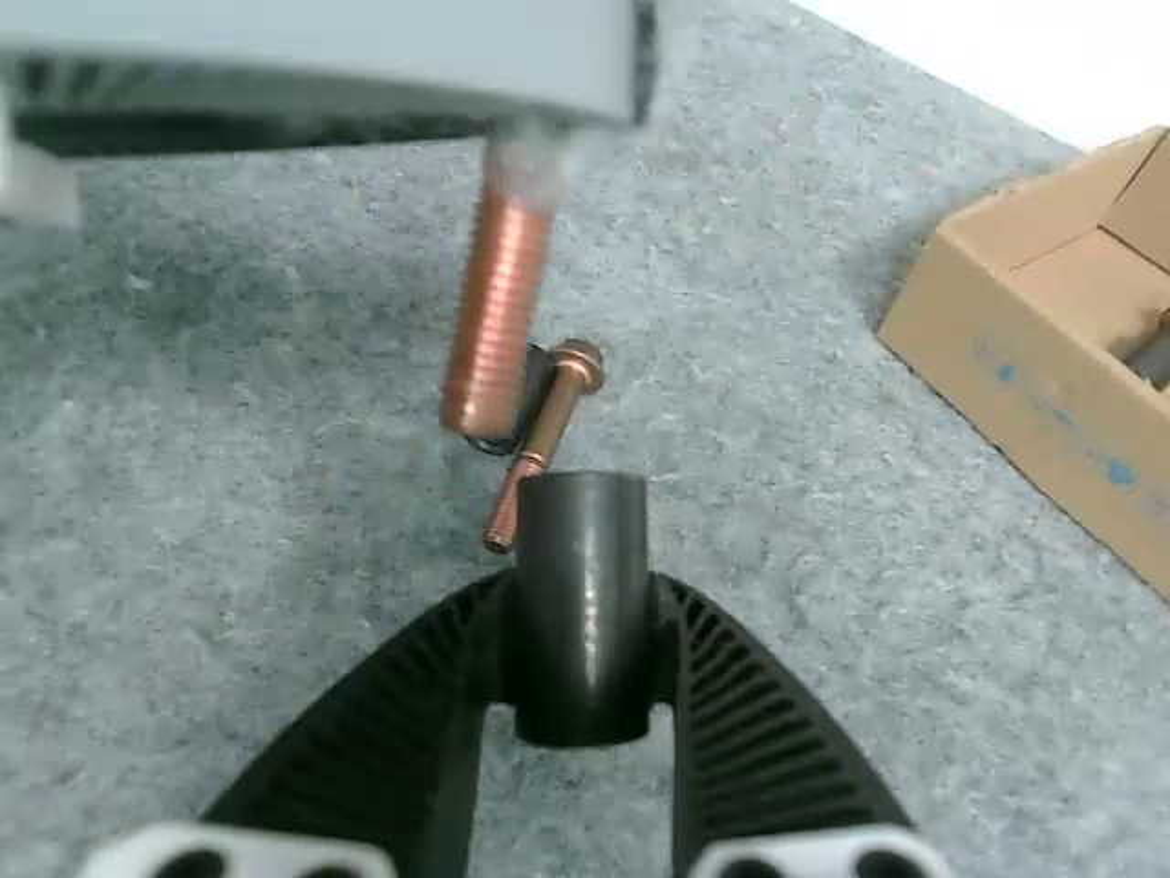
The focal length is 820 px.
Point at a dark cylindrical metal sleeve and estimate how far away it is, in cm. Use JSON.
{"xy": [578, 622], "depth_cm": 10.9}
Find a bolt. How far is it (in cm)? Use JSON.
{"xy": [578, 364], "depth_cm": 25.5}
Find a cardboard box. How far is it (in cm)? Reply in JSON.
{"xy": [984, 337], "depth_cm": 26.1}
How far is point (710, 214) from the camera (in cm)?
33.1
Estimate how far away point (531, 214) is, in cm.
9.3
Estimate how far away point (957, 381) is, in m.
0.276
